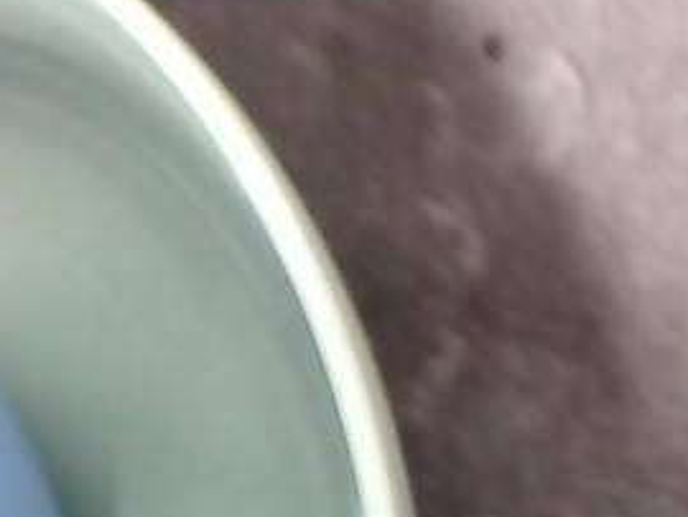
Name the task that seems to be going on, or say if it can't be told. Unclear, perhaps handling a dish
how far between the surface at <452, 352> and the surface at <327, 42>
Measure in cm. 4.6 cm
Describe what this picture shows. A blurry close-up shows part of a pale green, dish-like object with a curved, cream-white rim against a mottled brownish-purple surface, with a bit of blue in the lower left corner.
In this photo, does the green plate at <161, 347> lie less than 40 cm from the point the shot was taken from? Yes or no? yes
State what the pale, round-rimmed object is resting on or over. A mottled brownish-purple surface
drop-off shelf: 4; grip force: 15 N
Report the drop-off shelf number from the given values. The drop-off shelf is number 4.
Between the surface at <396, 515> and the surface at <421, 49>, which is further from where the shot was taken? the surface at <421, 49>
